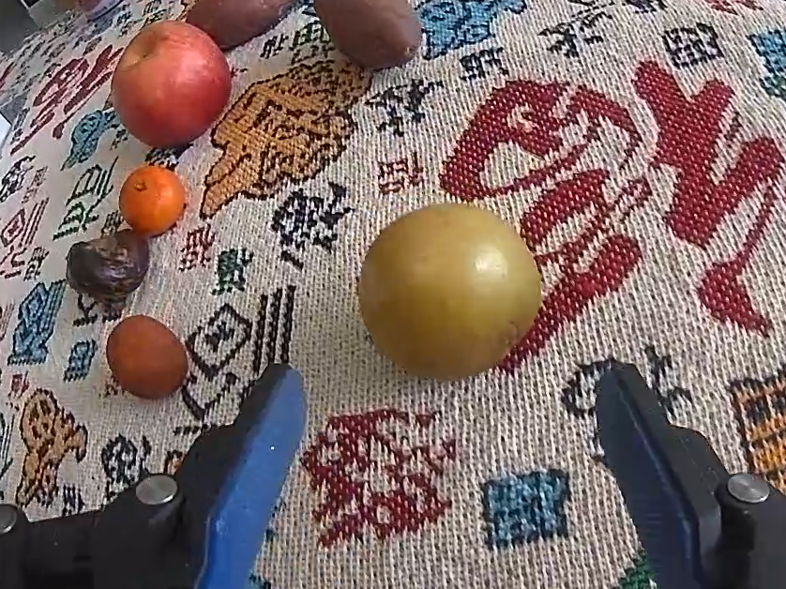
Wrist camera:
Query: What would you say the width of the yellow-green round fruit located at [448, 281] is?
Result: 0.046 m
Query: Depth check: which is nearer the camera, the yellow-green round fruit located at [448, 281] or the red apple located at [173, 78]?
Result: The yellow-green round fruit
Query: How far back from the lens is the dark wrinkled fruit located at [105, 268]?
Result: 0.210 m
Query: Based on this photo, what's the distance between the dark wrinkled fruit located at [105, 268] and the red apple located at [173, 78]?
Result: 0.098 m
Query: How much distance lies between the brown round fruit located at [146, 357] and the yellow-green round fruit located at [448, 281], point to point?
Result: 0.114 m
